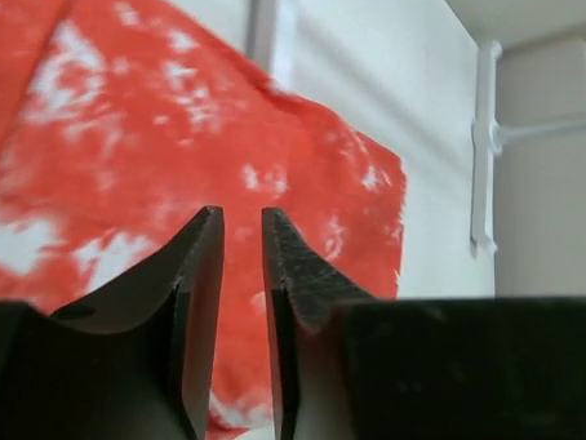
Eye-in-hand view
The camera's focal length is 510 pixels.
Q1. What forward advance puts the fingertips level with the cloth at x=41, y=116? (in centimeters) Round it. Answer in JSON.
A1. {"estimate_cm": 6}

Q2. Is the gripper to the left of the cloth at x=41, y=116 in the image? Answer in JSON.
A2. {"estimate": false}

